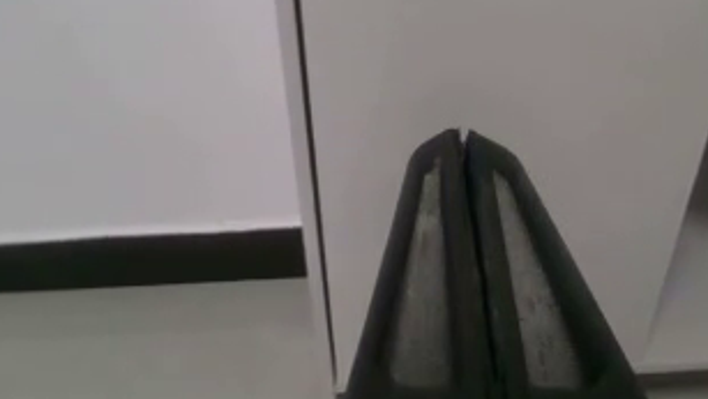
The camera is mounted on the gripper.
I'd like the distance from the camera to the spot at pixel column 370, row 151. Measure in centimetres. Round it. Say it as you would aloud. Forty-six centimetres.
how far between the spot at pixel column 317, row 386 and the spot at pixel column 674, row 206
Measure in centimetres. Round it. Say it as you would aloud. Forty-four centimetres.
Is the spot at pixel column 656, row 330 more remote from the camera than the spot at pixel column 674, row 206? Yep.
Give me the depth of the spot at pixel column 317, row 386. Measure in centimetres. Round it. Say it as you would aloud. Eighty-one centimetres.
What's the z-distance of the spot at pixel column 38, row 93 from the camera in centimetres? Round it. Say it as you would aloud. Seventy-seven centimetres.
Report the depth value at the spot at pixel column 556, row 116. Measure in centimetres. Round it. Say it as you would aloud. Forty-six centimetres.
